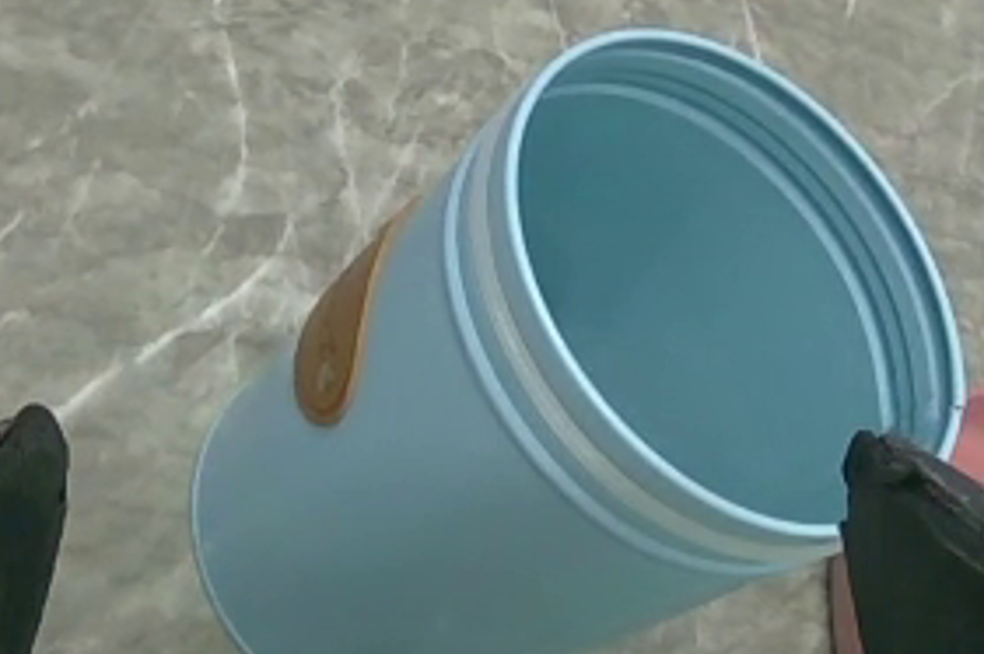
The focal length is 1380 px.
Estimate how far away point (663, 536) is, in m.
0.235
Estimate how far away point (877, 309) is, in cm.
29.2
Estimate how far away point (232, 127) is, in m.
0.402
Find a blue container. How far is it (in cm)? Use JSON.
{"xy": [660, 292], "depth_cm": 33.0}
